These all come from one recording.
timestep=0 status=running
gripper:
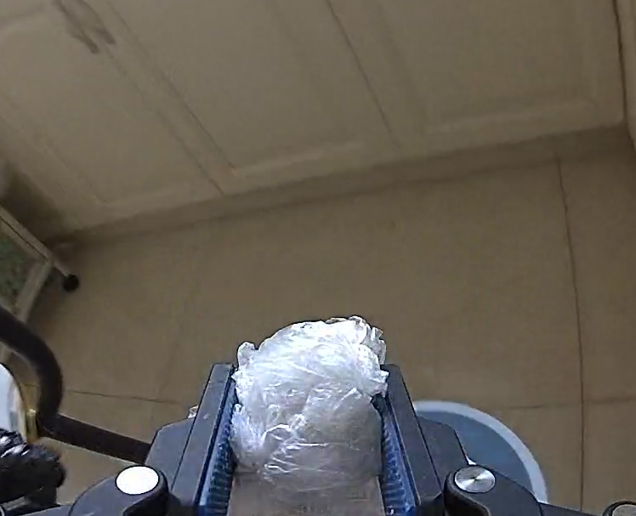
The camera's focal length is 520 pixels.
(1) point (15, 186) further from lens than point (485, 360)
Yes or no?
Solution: Yes.
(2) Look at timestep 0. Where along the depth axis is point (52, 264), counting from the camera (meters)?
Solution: 1.34
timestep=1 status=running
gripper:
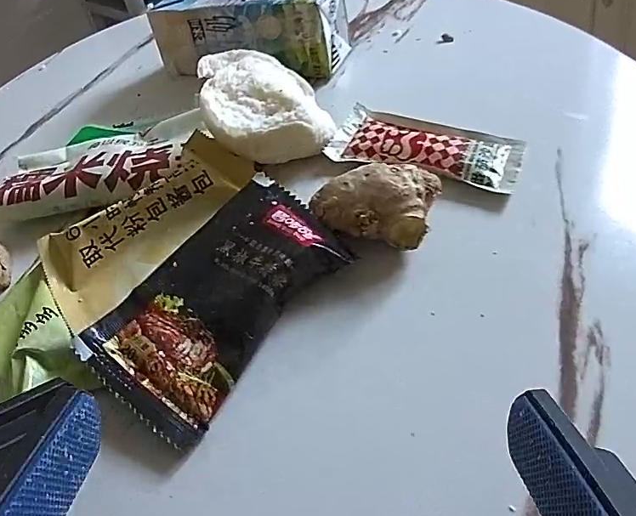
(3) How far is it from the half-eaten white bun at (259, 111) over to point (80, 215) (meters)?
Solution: 0.10
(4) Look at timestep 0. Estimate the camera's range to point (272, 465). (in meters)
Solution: 0.10
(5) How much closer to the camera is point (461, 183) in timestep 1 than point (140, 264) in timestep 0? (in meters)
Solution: 1.07
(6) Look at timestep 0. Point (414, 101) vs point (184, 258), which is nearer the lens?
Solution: point (414, 101)
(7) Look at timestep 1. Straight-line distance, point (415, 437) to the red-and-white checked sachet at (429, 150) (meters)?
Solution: 0.12
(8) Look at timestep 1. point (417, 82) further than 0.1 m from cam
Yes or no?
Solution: Yes.
